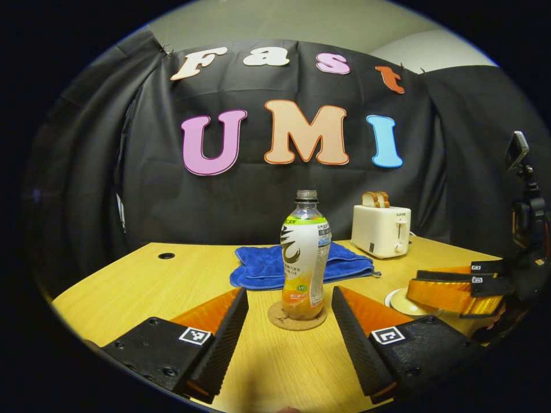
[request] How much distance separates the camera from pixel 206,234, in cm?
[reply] 56.9 cm
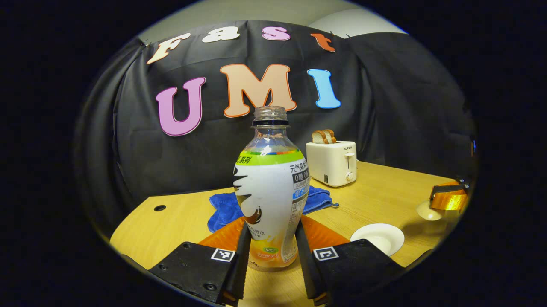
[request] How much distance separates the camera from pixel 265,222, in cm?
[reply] 8.0 cm
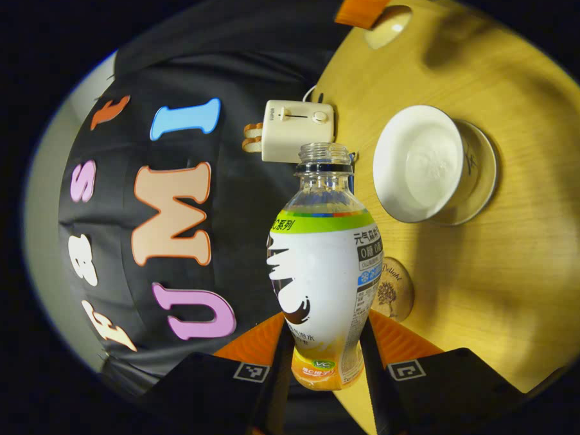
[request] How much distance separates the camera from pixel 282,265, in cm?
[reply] 8.0 cm
